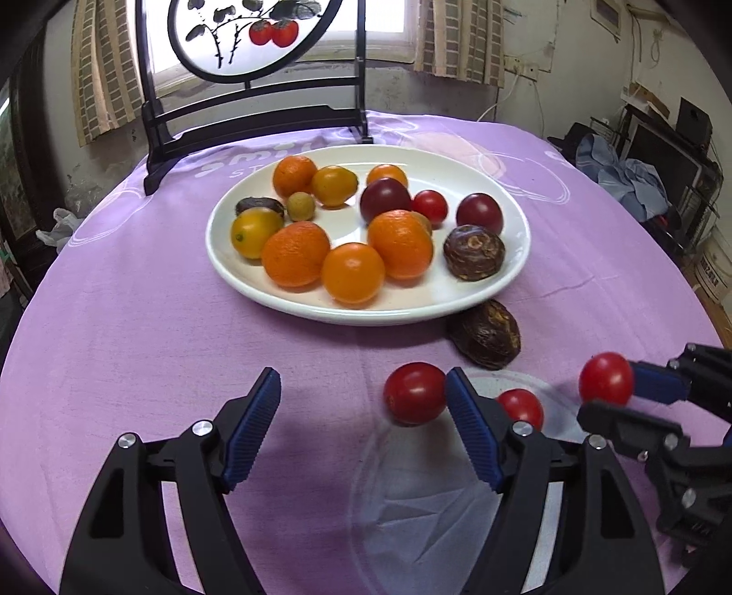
Question: What is the distance between the camera and the dark wrinkled passion fruit at 486,334? Reply in plain English.
Answer: Along the camera's viewing axis, the dark wrinkled passion fruit at 486,334 is 13.8 cm out.

Question: what is the distance from camera to the point at 578,268 minus the distance to the purple tablecloth at 137,321
Reply in plain English.
Answer: The range offset of the point at 578,268 beyond the purple tablecloth at 137,321 is 4.9 cm.

Question: Next, the distance between the purple tablecloth at 137,321 and the dark wrinkled passion fruit at 486,334. Reply in plain English.
Answer: distance from the purple tablecloth at 137,321 to the dark wrinkled passion fruit at 486,334 is roughly 23.5 cm

Question: From the viewpoint of this shot, is the point at 497,333 under 30 cm away? (yes/no)
Answer: yes

Question: How far does the camera sit from the point at 271,99? Reply in plain English.
Answer: The distance from the camera to the point at 271,99 comes out to 78.1 cm.

Question: How much farther from the viewer is the point at 181,119 than the point at 516,351? Reply in plain English.
Answer: The depth gap between the point at 516,351 and the farther point at 181,119 is 59.2 cm.

Question: does the point at 368,471 sit further than 7 cm away from the lens
(yes/no)
Answer: yes

Question: depth from camera for the point at 308,421
Reply in plain English.
Answer: The range from the camera to the point at 308,421 is 13.0 cm.

